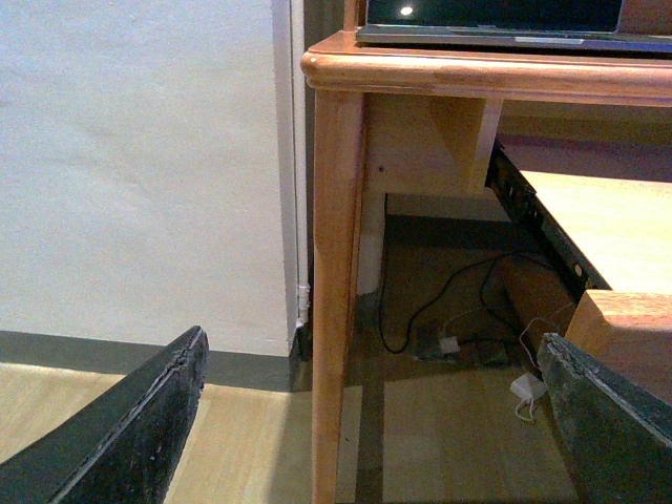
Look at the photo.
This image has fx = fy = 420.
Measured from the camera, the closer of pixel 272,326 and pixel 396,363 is pixel 272,326.
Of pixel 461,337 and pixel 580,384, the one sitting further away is pixel 461,337.
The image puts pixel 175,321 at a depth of 35in.
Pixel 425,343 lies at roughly 43in from the camera.
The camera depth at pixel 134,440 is 3in.
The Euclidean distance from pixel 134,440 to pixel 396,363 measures 40in.
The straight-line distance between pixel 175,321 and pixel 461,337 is 28in.
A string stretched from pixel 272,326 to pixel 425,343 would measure 17in.
